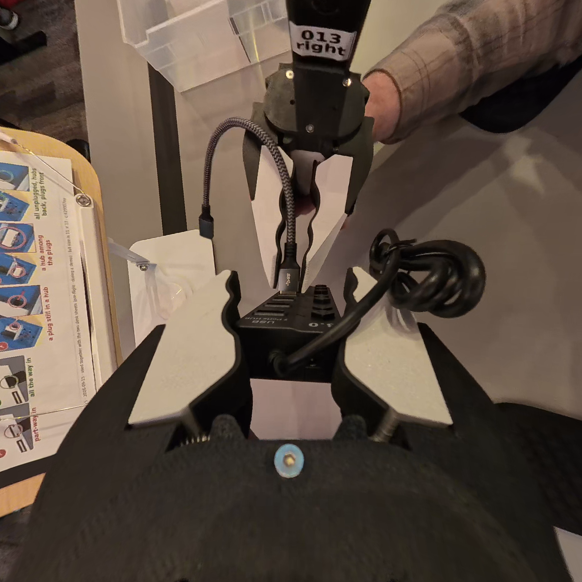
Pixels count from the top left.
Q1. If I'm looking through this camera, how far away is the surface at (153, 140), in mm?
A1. 431 mm

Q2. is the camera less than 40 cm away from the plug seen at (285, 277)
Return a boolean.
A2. true

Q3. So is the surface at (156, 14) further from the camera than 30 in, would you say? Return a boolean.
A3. false

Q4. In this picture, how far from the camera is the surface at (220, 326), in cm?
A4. 8.8 cm

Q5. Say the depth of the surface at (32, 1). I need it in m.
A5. 1.563 m

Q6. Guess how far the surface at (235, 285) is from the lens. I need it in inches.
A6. 4.7 in

